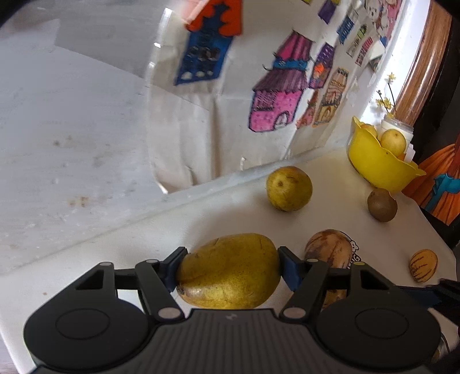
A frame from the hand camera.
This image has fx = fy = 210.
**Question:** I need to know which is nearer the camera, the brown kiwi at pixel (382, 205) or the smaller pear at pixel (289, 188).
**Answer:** smaller pear

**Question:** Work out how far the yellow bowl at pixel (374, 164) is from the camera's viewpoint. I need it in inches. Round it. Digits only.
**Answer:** 14

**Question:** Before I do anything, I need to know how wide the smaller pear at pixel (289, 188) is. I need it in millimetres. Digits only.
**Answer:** 54

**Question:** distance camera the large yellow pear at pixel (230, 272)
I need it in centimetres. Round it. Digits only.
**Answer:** 11

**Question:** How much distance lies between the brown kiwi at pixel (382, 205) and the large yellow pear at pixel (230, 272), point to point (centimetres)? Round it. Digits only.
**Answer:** 31

